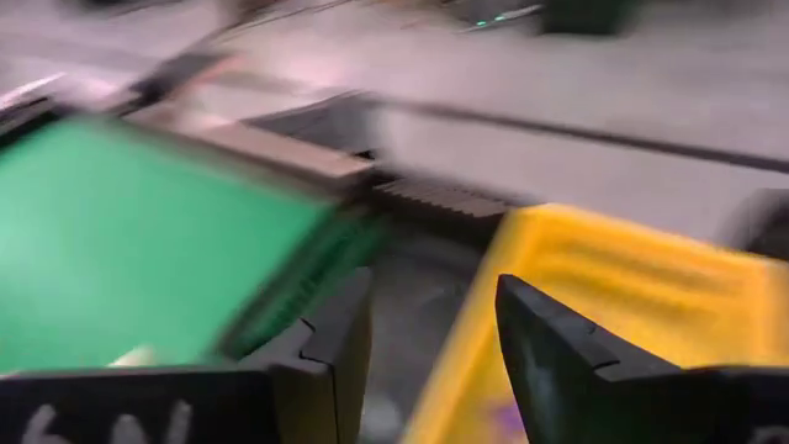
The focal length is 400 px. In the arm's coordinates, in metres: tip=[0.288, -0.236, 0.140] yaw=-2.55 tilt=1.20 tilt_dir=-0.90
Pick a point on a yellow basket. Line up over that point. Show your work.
Yellow basket: at (617, 284)
Where the gripper would land: (466, 424)
Error right in the picture ≈ 0.085 m
Error up in the picture ≈ 0.061 m
Picture right, in the arm's axes = (cos(yaw), sin(yaw)) = (cos(-2.55), sin(-2.55)) = (-0.830, -0.558)
Picture up, in the arm's axes = (-sin(yaw), cos(yaw)) = (0.558, -0.830)
Move = error right × picture right + error up × picture up = 0.085 × (-0.830, -0.558) + 0.061 × (0.558, -0.830) = (-0.037, -0.098) m
Target = tip + move = (0.288, -0.236) + (-0.037, -0.098) = (0.251, -0.334) m
Length of the move = √((-0.037)² + (-0.098)²) = 0.105 m
Already lined up (within 0.02 m)? 0.105 ≥ 0.02, so no
